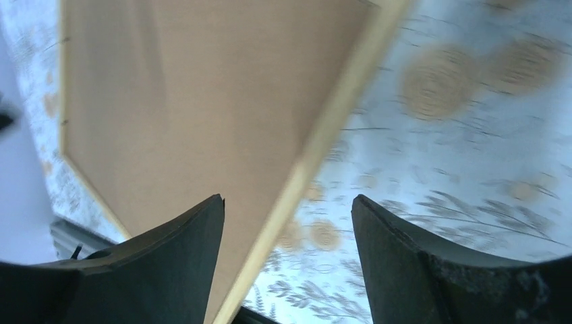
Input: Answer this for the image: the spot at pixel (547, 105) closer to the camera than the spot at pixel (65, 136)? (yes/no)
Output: Yes
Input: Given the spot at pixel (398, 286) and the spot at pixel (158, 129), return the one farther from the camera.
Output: The spot at pixel (158, 129)
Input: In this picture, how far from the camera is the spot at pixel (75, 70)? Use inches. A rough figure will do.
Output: Roughly 16 in
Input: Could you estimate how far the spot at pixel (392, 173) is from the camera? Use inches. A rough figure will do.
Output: Roughly 8 in
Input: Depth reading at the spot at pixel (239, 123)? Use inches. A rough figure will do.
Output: Roughly 10 in
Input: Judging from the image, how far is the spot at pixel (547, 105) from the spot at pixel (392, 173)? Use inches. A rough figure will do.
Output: Roughly 4 in
